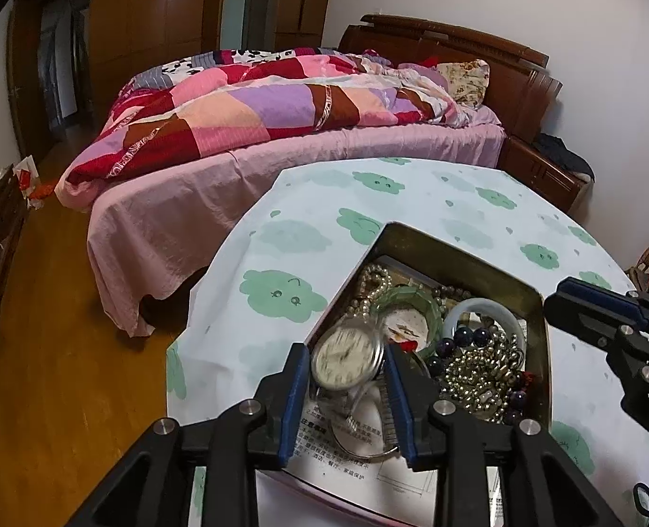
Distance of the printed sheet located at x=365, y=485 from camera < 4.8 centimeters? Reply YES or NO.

NO

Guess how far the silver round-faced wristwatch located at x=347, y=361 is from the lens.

Roughly 10.9 centimeters from the viewpoint.

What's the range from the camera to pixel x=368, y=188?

About 33.9 centimeters from the camera.

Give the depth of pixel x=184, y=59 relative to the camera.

Close to 138.2 centimeters.

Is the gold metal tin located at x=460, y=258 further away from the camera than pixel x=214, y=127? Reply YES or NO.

NO

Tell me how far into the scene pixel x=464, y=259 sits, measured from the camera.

Pixel x=464, y=259 sits about 21.5 centimeters away.

